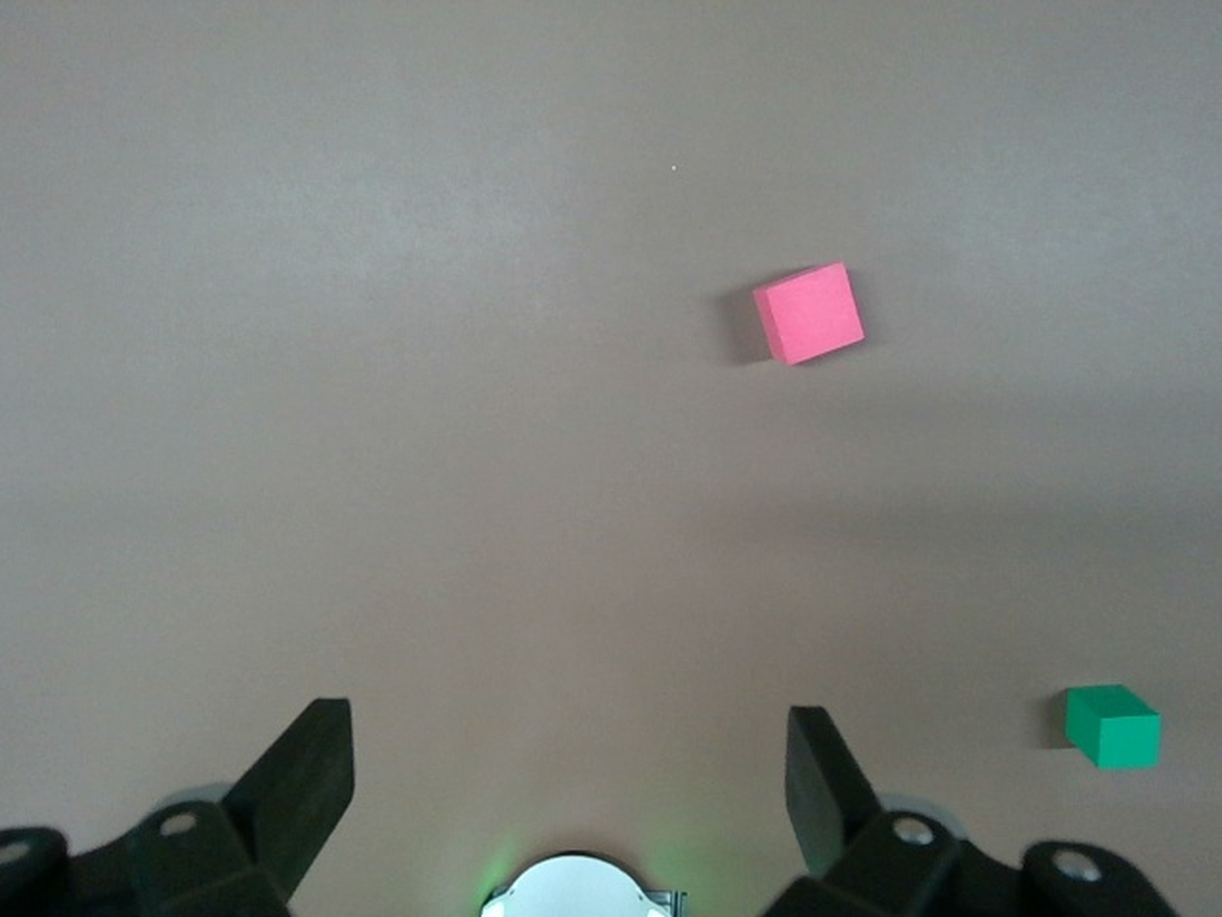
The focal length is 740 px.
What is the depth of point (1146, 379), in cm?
60.3
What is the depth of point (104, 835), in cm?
73.5
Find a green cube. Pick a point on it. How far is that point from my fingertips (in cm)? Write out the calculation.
Where the fingertips would meet: at (570, 746), depth ≈ 16.4 cm
Green cube: at (1114, 725), depth ≈ 61.9 cm
Forward = object depth - fingertip depth = 61.9 - 16.4 = 45.5 cm
Right of the fingertips ≈ 43.0 cm
Down from the fingertips ≈ 15.6 cm
Distance = √(forward² + right² + down²) = √(45.5² + 43.0² + 15.6²) = 64.5 cm
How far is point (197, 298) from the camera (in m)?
0.61
